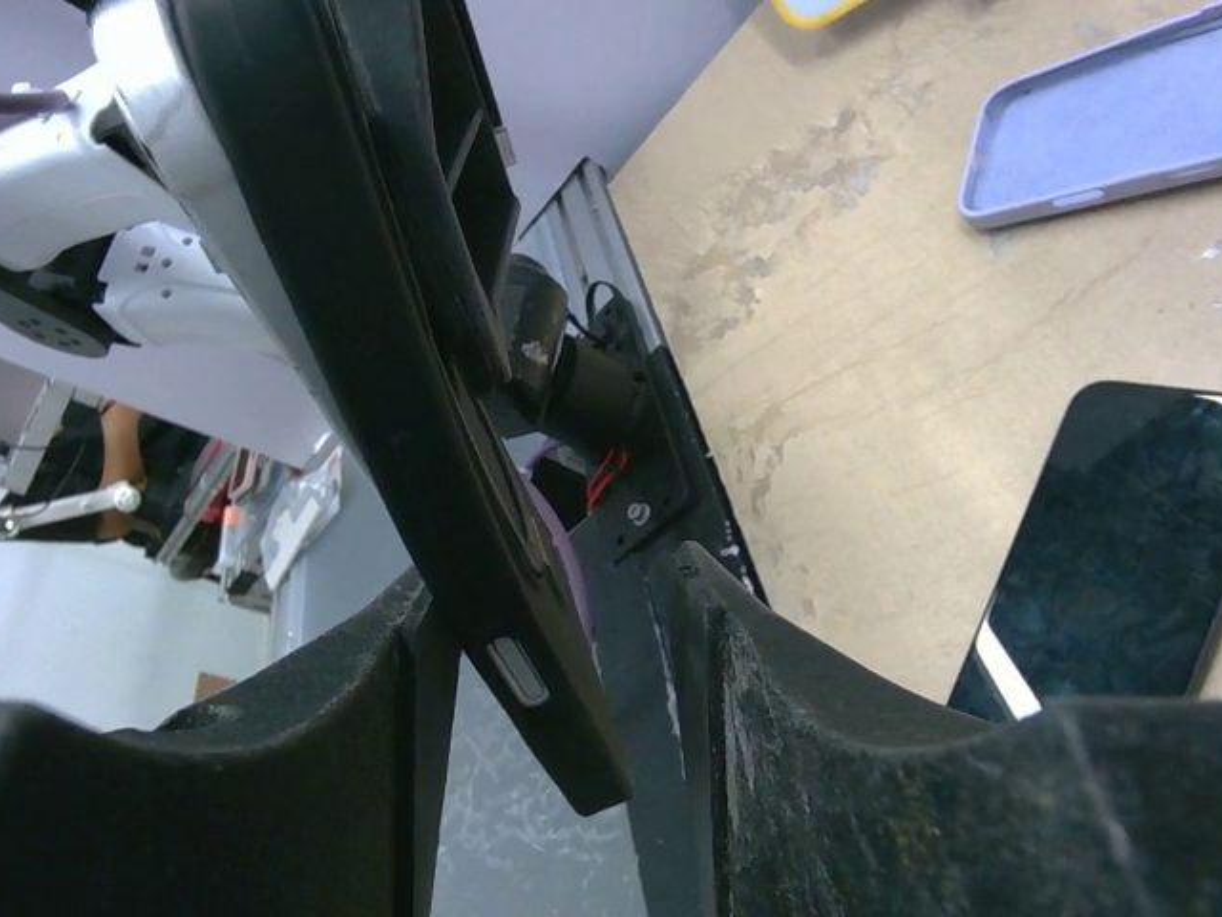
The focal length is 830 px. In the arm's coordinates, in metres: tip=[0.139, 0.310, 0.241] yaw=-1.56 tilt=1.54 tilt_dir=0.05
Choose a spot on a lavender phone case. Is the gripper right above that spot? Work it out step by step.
Lavender phone case: at (1219, 96)
Spot straight below the gripper: (1109, 775)
Error right in the picture: about 0.126 m
Error up in the picture: about 0.225 m
Picture right, in the arm's axes = (cos(yaw), sin(yaw)) = (cos(-1.56), sin(-1.56)) = (0.011, -1.000)
Picture up, in the arm's axes = (-sin(yaw), cos(yaw)) = (1.000, 0.011)
Move = error right * picture right + error up * picture up = 0.126 * (0.011, -1.000) + 0.225 * (1.000, 0.011) = (0.226, -0.124) m
Target = tip + move = (0.139, 0.310) + (0.226, -0.124) = (0.365, 0.186) m
Distance to move = sqrt(0.226^2 + (-0.124)^2) = 0.258 m
Lined up (within 0.02 m)? 0.258 >= 0.02, so no
